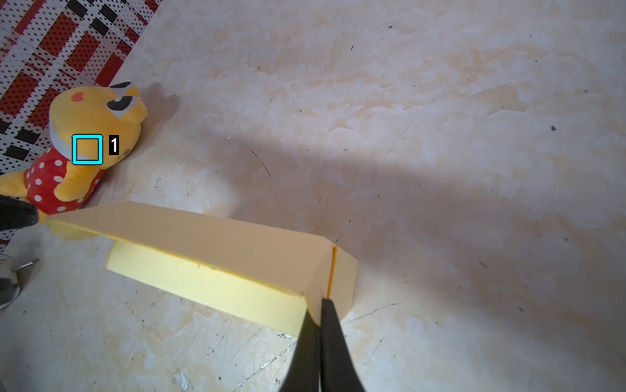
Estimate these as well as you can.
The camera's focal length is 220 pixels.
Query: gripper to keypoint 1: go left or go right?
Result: Left.
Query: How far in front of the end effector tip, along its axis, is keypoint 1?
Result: 0.203 m.
